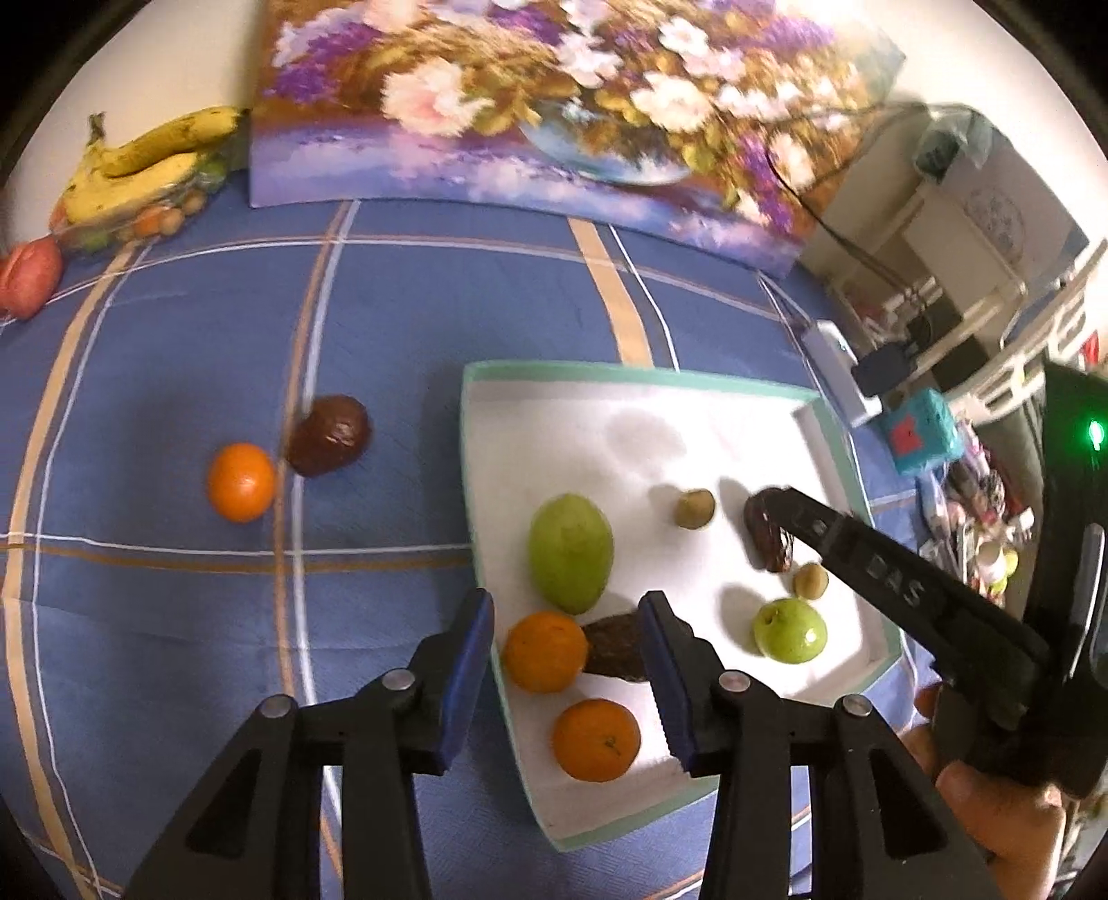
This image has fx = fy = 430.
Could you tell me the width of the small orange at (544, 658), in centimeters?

3.3 cm

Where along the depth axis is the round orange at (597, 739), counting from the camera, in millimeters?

148 mm

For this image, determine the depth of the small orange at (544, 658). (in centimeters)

15.5 cm

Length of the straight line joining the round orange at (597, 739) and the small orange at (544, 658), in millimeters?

41 mm

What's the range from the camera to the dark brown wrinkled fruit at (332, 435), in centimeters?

16.7 cm

